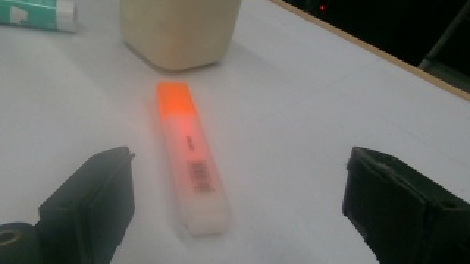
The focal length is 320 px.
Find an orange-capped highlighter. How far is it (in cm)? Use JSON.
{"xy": [204, 206], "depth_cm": 15.6}
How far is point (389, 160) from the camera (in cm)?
8.8
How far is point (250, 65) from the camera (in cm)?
31.4
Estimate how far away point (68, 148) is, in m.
0.184
